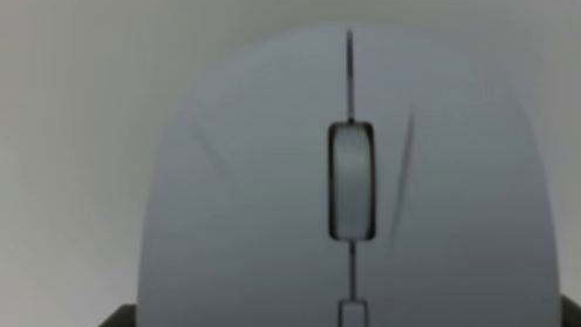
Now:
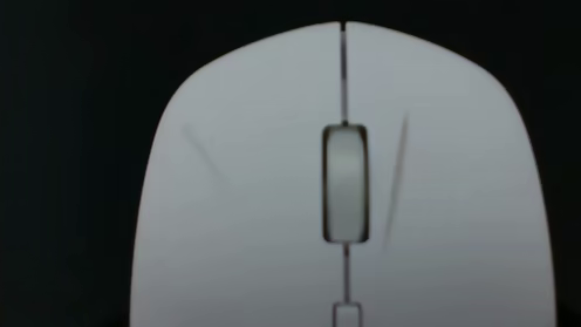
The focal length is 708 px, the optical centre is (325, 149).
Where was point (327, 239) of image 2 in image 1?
moved
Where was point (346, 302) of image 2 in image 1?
moved
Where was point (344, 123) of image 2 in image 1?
moved
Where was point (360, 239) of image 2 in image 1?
moved
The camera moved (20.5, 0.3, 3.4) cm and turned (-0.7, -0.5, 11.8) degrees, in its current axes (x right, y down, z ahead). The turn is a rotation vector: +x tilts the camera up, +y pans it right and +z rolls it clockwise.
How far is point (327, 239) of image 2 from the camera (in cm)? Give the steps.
In image 1: it moved, so can't triangulate
Estimated depth ≈ 9.7 cm
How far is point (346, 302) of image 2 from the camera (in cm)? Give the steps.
In image 1: it moved, so can't triangulate
Estimated depth ≈ 9.6 cm
